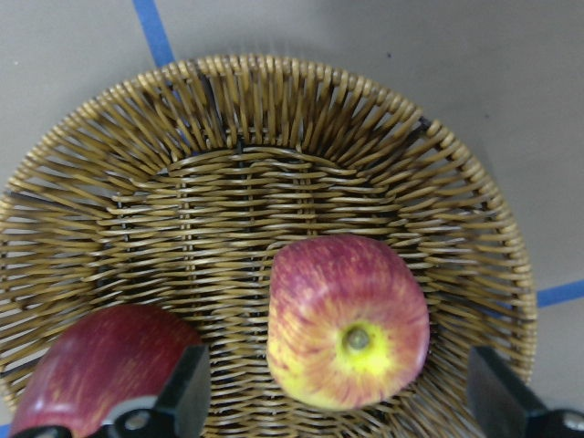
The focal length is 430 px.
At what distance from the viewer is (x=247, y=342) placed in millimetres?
248

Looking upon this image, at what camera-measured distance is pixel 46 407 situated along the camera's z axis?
0.559 ft

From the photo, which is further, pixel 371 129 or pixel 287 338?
pixel 371 129

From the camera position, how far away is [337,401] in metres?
0.176

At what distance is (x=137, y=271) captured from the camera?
0.773ft

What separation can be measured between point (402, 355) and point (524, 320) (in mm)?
66

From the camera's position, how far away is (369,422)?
0.257m

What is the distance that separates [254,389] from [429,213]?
145 mm

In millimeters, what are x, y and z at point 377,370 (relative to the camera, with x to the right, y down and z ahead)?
(32, 63, 177)

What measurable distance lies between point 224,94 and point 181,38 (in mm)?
52

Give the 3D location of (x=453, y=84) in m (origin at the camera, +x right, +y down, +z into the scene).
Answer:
(0.076, -0.067, 0.211)

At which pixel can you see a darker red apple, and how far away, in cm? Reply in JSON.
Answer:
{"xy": [101, 365], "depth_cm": 18.0}

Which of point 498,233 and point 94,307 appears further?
point 94,307

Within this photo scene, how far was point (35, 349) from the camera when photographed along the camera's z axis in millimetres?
218

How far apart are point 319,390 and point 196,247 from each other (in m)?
0.102

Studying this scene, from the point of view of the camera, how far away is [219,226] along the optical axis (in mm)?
228

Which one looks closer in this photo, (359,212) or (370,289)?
(370,289)

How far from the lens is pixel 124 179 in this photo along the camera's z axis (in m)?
0.218

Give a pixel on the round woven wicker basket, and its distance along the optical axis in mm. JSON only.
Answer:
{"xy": [273, 73], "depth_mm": 175}
